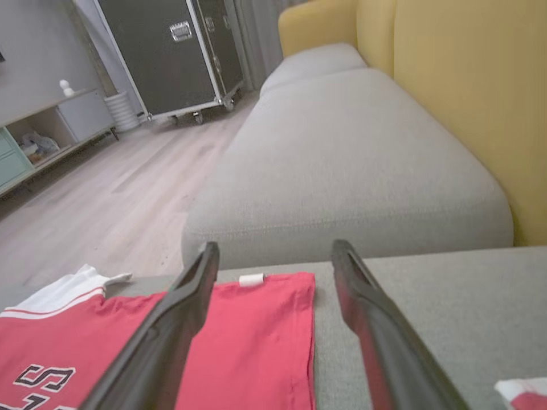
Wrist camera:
Could you estimate how far the garment at (260,342) is from the camera? Round it. Reply in plain English.

Maybe 23 centimetres.

In terms of distance to the camera, which is greater: the point at (13,56) or the point at (288,386)? Reply in plain English.

I think the point at (13,56).

Depth of the point at (38,19) minus depth of the point at (300,328)? Round it. Reply in plain English.

by 221 centimetres

How far back from the lens is the point at (416,97)? Round it. Reply in plain English.

The camera is 92 centimetres from the point at (416,97).

Identify whichever of the point at (477,24) and the point at (298,374) lies farther from the camera. Reply in plain English.

The point at (477,24) is further away.

The point at (38,19) to the garment at (260,342), how far? Round it. Reply in plain English.

Somewhere around 348 centimetres.

